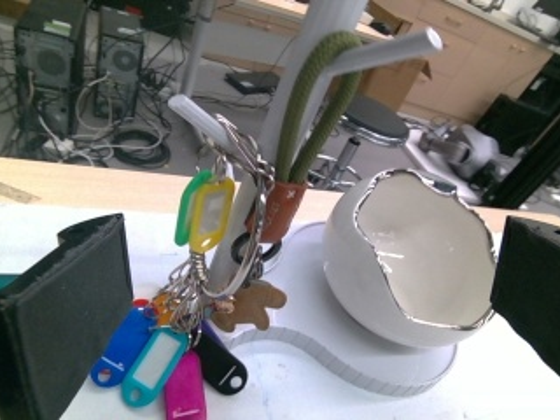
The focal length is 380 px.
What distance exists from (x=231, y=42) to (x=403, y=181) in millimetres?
1700

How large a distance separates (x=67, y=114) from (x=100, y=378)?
1.346m

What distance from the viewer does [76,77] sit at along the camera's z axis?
1.276 metres

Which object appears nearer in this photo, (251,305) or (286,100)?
(286,100)

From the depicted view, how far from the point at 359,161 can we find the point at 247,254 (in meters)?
1.955

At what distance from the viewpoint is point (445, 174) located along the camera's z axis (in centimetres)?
229.3

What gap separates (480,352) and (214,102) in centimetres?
185.4

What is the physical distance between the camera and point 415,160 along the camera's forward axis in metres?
2.345

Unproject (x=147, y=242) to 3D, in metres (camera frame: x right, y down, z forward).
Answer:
(-0.105, 0.026, 0.299)

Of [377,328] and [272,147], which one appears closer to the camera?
[272,147]

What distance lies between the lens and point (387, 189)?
0.972ft

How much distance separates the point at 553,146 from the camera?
4.164 ft

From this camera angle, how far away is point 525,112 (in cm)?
283.6

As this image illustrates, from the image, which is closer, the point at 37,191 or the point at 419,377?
the point at 419,377

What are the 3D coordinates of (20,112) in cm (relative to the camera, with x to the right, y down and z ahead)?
(-86.7, -32.4, 124.2)

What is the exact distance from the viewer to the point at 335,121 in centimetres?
16.3

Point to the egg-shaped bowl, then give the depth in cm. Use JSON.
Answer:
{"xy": [405, 254], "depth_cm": 34.1}

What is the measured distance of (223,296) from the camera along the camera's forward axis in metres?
0.220
